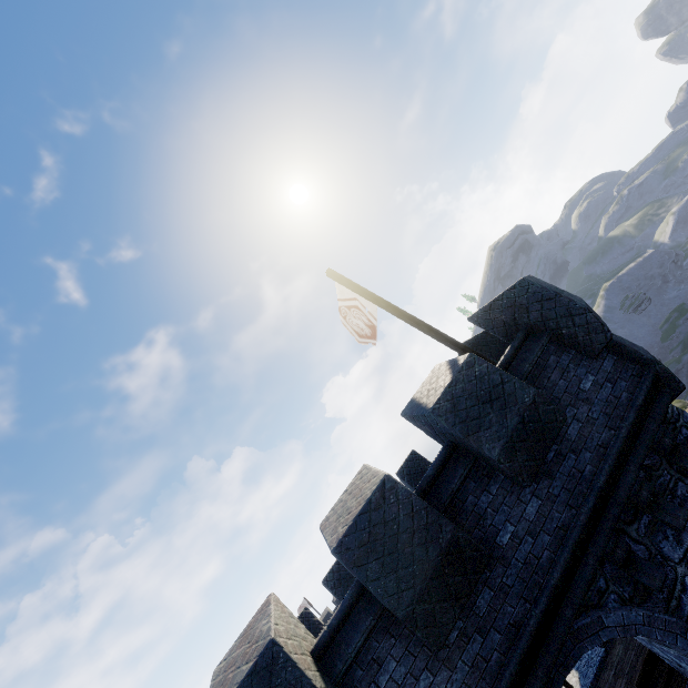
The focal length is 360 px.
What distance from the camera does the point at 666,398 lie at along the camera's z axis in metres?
5.96

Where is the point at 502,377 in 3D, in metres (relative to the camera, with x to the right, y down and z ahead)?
(2.62, 0.56, 5.85)

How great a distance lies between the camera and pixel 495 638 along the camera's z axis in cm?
478

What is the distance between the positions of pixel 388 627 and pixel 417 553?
3.79 feet

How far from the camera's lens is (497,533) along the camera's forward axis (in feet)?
17.5

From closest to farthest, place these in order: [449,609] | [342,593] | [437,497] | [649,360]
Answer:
[449,609] → [437,497] → [649,360] → [342,593]

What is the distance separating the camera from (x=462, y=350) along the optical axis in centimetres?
792

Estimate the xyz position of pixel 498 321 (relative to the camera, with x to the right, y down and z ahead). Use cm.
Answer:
(309, -45, 703)

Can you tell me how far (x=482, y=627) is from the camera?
486cm

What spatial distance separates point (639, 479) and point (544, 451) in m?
1.58

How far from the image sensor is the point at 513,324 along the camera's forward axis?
6902 millimetres

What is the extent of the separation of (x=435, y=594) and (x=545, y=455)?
2.59m

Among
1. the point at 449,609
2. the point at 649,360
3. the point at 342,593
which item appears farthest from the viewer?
the point at 342,593

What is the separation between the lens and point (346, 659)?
4802mm

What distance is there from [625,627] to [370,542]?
378 cm

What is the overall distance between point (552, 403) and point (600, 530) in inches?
76.0

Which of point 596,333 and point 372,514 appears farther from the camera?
point 596,333

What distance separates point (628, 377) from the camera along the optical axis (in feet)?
20.1

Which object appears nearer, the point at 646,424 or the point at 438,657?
the point at 438,657

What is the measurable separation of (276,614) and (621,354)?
7146 mm

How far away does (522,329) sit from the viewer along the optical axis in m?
6.82

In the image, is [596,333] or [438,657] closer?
[438,657]

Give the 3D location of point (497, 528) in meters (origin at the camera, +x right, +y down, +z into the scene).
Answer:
(2.32, 2.79, 5.35)
